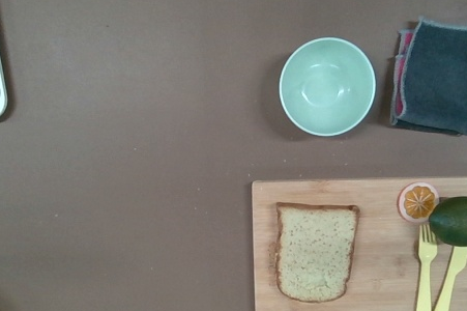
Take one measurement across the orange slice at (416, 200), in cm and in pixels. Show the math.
Physical size ≈ 5.7 cm
Edge pixels: (405, 217), (429, 183)
Apparent size = √((429 - 405)² + (217 - 183)²) = 42 px
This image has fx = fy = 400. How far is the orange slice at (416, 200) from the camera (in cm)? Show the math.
Distance = focal length · physical size / apparent size = 400 · 5.7 / 42 = 54.3 cm
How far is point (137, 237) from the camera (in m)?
0.60
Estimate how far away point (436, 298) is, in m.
0.59
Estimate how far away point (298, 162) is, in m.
0.57
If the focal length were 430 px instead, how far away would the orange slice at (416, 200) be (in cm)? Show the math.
Distance = focal length · physical size / apparent size = 430 · 5.7 / 42 = 58.4 cm
